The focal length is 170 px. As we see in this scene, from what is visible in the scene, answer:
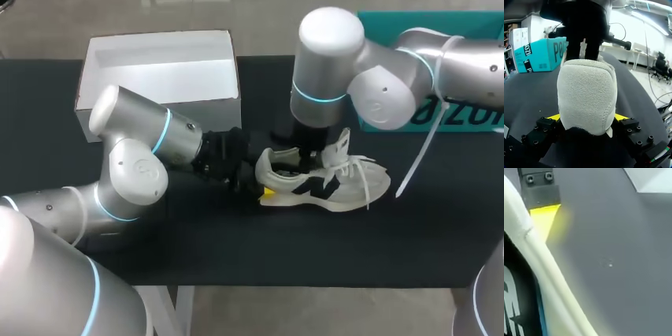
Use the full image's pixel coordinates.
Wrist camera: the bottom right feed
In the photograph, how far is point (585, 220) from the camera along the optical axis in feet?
0.58

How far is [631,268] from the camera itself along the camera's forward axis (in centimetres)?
18.6

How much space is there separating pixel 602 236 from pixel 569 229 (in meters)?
0.04

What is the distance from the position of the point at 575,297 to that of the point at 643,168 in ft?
0.59

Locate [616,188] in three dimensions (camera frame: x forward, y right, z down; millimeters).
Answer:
(207, 40, -82)

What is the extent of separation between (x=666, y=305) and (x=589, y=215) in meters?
0.15

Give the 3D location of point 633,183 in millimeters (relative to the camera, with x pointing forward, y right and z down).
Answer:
(221, 68, -97)

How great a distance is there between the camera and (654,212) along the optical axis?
22.3cm

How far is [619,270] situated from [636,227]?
60mm

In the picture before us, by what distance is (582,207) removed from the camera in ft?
0.59

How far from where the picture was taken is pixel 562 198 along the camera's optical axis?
17.5 cm

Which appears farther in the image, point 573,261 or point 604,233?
point 604,233

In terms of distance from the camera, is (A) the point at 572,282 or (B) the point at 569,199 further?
(B) the point at 569,199

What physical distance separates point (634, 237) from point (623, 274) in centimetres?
4.8

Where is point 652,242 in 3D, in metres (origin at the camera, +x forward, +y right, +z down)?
(0.207, 0.084, -0.014)

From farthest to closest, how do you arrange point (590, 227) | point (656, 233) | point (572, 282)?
1. point (656, 233)
2. point (590, 227)
3. point (572, 282)

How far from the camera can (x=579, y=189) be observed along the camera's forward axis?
0.19m

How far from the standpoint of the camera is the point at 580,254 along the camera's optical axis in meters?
0.17

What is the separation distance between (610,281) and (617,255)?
0.03 metres

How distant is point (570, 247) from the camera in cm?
16.5

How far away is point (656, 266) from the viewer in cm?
20.1

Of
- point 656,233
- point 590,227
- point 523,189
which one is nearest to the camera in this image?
point 523,189
